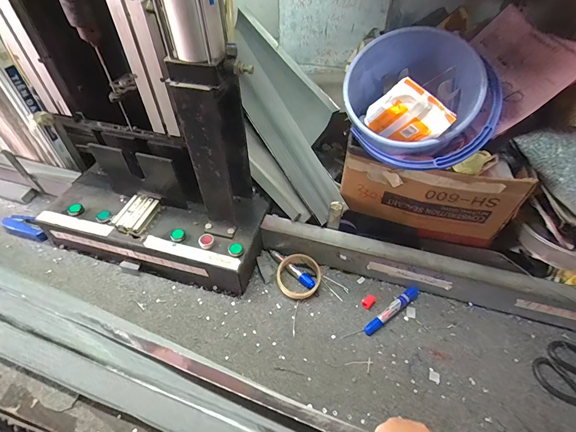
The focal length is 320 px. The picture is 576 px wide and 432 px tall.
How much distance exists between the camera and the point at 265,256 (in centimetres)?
69.2

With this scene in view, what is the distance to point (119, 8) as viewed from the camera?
1.369 ft

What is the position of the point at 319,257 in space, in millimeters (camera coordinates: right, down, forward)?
(68, 89, 685)

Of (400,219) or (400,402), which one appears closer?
(400,402)

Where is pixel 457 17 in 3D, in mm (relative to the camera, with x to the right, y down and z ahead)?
(310, -361, 587)

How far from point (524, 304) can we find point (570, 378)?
127 millimetres

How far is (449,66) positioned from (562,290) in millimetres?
432

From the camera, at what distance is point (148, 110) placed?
1.762 feet

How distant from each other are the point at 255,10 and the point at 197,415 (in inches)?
32.17

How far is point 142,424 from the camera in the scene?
492 millimetres

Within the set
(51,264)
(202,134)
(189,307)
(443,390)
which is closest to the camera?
(202,134)

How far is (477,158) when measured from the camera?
0.51 meters

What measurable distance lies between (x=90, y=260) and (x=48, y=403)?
0.903 ft

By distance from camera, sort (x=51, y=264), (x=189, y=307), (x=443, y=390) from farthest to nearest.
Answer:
(x=51, y=264) → (x=189, y=307) → (x=443, y=390)

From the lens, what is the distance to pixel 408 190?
1.941 feet

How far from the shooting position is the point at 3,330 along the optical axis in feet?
1.88

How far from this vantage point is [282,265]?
0.66 metres

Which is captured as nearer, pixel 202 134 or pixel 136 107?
pixel 202 134

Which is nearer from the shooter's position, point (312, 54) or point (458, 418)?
point (458, 418)

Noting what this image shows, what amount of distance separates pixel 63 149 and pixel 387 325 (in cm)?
80.8

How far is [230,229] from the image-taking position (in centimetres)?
63.6

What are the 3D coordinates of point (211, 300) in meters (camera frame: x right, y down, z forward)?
(-0.151, 0.167, 0.638)

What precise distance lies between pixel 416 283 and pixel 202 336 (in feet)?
1.40
